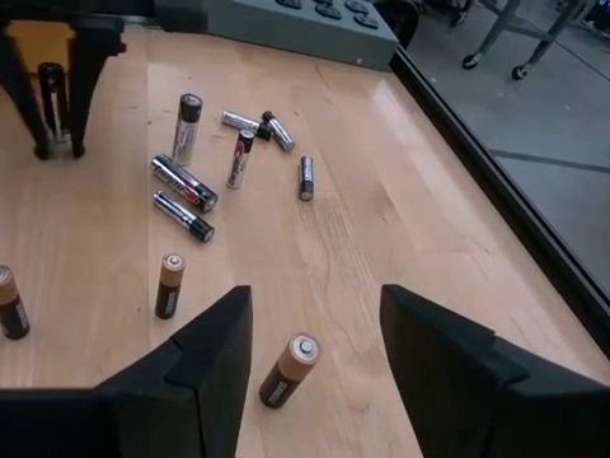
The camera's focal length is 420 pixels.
[request] how much further does the gripper need to advance to be level with the dark copper-topped battery seen at (287, 369)
Give it in centimetres.
[reply] About 4.1cm.
[request] What's the left-right separation from the fingertips to the dark copper-topped battery seen at (287, 369)? Give it in centimetres.
[reply] Left by 0.6cm.
[request] To point directly at the dark copper-topped battery seen at (287, 369), which way does the arm need to shift in the wrist camera view, upward or downward?
[reply] Down.
